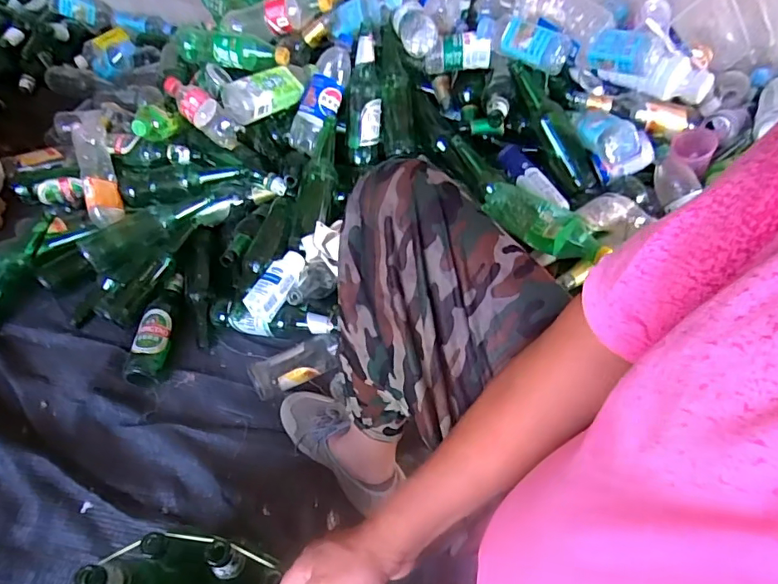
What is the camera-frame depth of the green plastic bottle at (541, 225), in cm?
86.9
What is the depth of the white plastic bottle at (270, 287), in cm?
92.1
